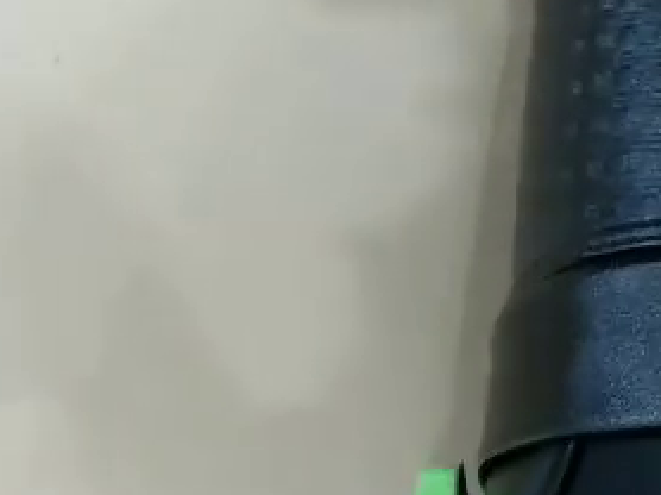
Of point (590,405) and point (74,258), which has the smaller depth?
Answer:
point (590,405)
Does point (548,362) lie beyond 75 millimeters of the camera?
Answer:
yes
Tell me how far into the scene point (17,462) sits, measured from the camera. Roughly is fine.
Answer:
about 204 millimeters
For this image, determine the depth of point (476,365). Roughly is fine.
Answer:
about 184 millimeters
For this image, is point (1,58) less than 100 millimeters away from the camera?
Answer:
no
Point (414,210) — depth? Roughly is fine.
Answer:
about 175 millimeters
Please determine how far apart point (1,58) and point (17,462) are. Roughly is fine.
Answer:
about 98 millimeters
What is the distance between point (414,210) and point (590,405), measured point to point? Roughly is fine.
Answer:
about 87 millimeters
